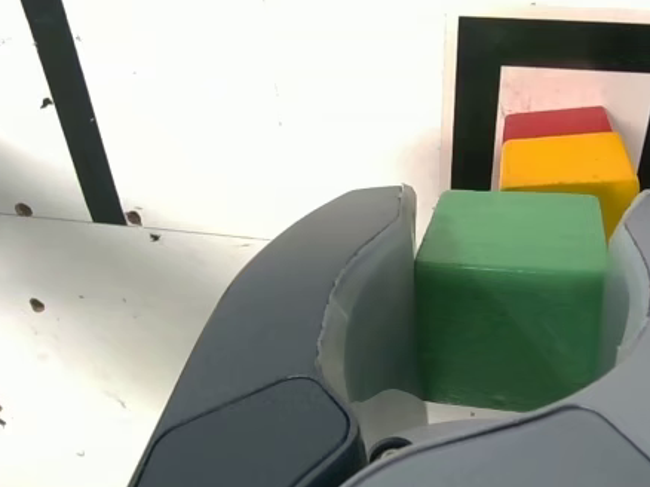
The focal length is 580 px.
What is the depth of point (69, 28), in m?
0.25
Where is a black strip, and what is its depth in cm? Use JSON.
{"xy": [54, 52], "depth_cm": 26.0}
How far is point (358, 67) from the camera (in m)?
0.24
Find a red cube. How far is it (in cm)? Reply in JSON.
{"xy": [554, 123], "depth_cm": 21.9}
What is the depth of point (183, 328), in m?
0.34
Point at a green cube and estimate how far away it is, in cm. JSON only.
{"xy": [511, 299], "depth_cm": 11.8}
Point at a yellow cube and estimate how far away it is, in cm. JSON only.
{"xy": [572, 167], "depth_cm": 17.7}
